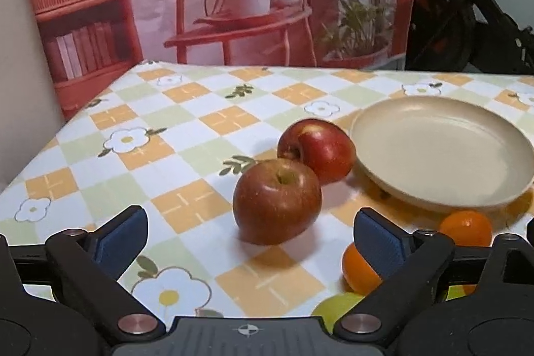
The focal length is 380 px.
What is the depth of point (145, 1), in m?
0.82
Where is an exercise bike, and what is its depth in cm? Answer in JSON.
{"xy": [447, 35], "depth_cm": 132.0}
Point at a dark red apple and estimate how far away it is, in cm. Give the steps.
Pixel: (277, 195)
Edges: (233, 208), (321, 195)
Size in pixels = sqrt((321 - 233)**2 + (208 - 195)**2) = 89 px
Physical size ~ 6.4 cm
Depth = focal length * physical size / size in pixels = 380 * 6.4 / 89 = 27.3 cm
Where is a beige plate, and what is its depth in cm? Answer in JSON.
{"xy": [438, 154], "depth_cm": 35.6}
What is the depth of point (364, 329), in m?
0.06
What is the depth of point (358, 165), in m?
0.36
